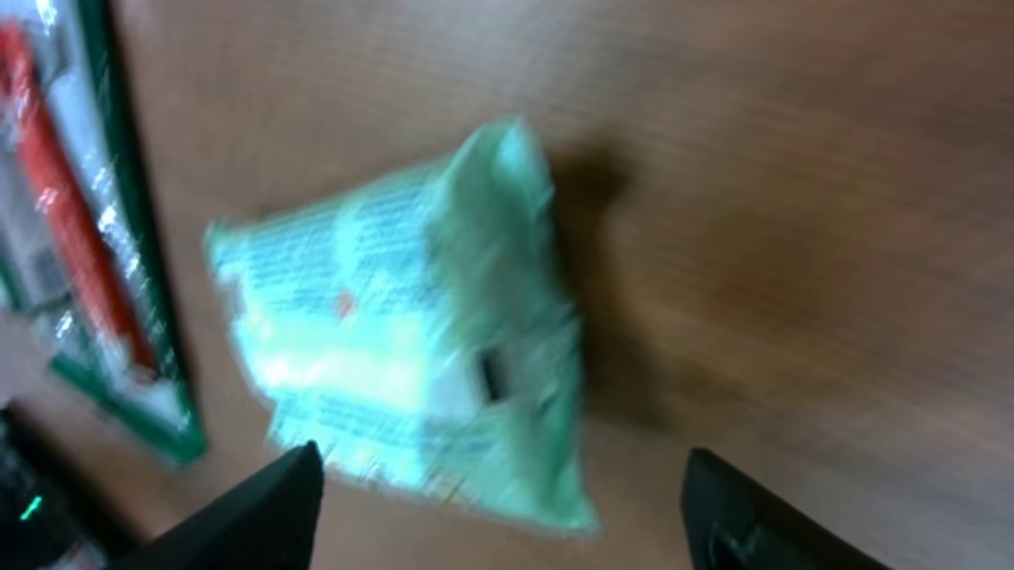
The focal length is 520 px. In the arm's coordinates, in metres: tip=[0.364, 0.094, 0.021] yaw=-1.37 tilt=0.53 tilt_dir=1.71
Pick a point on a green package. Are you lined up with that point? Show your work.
Green package: pixel (406, 330)
Spot straight below the gripper: (512, 458)
Offset right in the image: about -0.023 m
Offset up in the image: about 0.022 m
Image right, in the arm's axes = (cos(yaw), sin(yaw)) = (cos(-1.37), sin(-1.37)) = (0.199, -0.980)
Image up, in the arm's axes = (-sin(yaw), cos(yaw)) = (0.980, 0.199)
Move = offset right * image right + offset up * image up = -0.023 * (0.199, -0.980) + 0.022 * (0.980, 0.199) = (0.017, 0.027) m
Target = tip + move = (0.364, 0.094) + (0.017, 0.027) = (0.381, 0.121) m
Length of the move = sqrt(0.017^2 + 0.027^2) = 0.032 m
Lined up (within 0.02 m)? 0.032 >= 0.02, so no
